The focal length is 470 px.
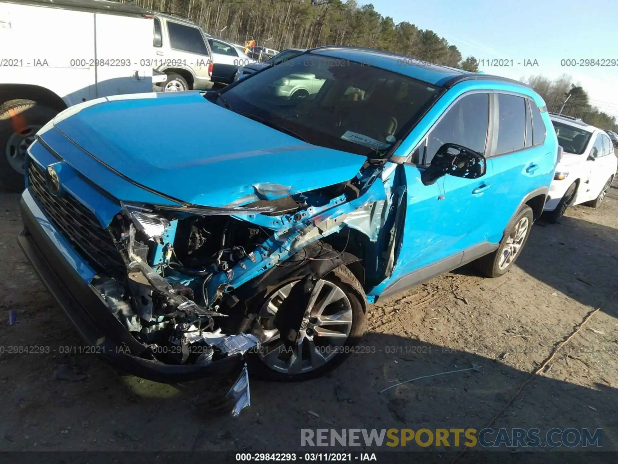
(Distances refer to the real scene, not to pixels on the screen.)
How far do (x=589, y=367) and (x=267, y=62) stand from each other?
5319 millimetres

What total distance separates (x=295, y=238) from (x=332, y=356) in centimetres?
102

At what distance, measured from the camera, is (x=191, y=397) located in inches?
114

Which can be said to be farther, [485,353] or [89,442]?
[485,353]

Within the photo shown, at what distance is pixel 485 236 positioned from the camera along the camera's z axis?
4.46m

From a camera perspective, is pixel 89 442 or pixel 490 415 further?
pixel 490 415

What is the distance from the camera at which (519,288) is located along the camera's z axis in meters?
5.45

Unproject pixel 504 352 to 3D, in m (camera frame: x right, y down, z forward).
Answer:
(1.71, 1.04, 4.10)

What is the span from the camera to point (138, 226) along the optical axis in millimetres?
2264

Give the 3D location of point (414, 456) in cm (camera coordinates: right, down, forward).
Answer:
(64, 136, 287)

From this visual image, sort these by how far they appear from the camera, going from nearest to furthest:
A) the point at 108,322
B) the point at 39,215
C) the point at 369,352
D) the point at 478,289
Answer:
the point at 108,322 → the point at 39,215 → the point at 369,352 → the point at 478,289

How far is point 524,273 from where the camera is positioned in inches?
233

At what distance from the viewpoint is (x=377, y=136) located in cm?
336

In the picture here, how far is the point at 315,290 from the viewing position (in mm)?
2883

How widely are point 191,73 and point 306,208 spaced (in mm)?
9130

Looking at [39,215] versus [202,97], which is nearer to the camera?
[39,215]

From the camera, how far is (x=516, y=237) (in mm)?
5324

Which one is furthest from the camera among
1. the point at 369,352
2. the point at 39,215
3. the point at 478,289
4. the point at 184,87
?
the point at 184,87

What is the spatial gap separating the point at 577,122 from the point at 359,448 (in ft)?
27.9

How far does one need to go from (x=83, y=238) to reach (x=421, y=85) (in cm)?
266

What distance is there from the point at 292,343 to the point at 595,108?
63423 mm

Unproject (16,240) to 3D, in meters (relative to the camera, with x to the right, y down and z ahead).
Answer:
(-2.66, 0.07, 4.28)

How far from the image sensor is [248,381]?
2773 millimetres
